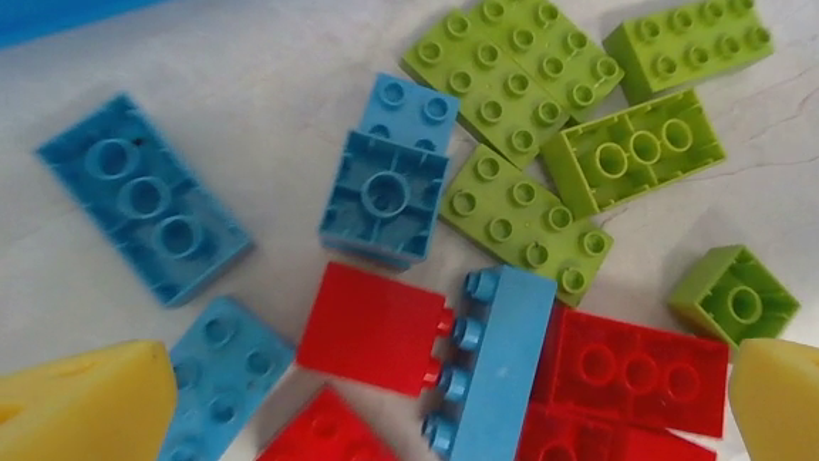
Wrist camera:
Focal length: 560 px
Looking at this photo, what's the depth of the red lego at (334, 456)?
About 16.9 cm from the camera.

How far do you have to raise or lower the gripper, in its own frame, to point straight at the red lego at (334, 456)?
8.3 cm down in the wrist view.

The red lego at (334, 456), left or right of the fingertips, and how much?
For the red lego at (334, 456): 3.5 cm left.

